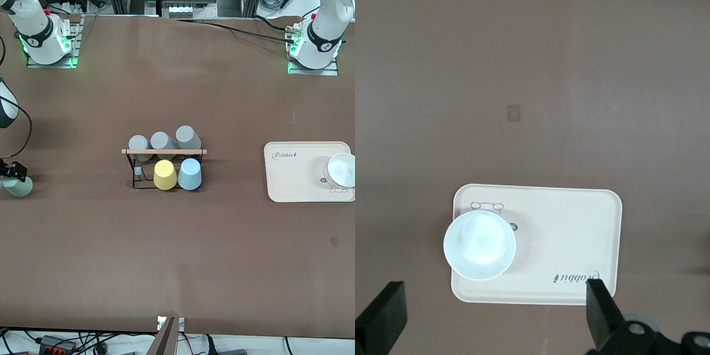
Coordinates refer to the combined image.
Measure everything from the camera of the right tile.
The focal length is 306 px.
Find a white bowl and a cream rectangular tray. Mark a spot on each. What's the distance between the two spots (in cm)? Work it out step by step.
White bowl: at (479, 243), depth: about 54.2 cm
Cream rectangular tray: at (577, 238), depth: about 56.3 cm
Difference across the image: about 17.9 cm
Depth difference = 56.3 - 54.2 = 2.1 cm
Straight-line distance = sqrt(difference across the image^2 + depth difference^2) = sqrt(17.9^2 + 2.1^2) = 18.0 cm
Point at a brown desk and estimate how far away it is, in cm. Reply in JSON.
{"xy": [514, 73], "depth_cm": 53.8}
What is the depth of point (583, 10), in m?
0.53
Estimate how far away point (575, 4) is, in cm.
53.2
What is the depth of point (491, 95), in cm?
53.9
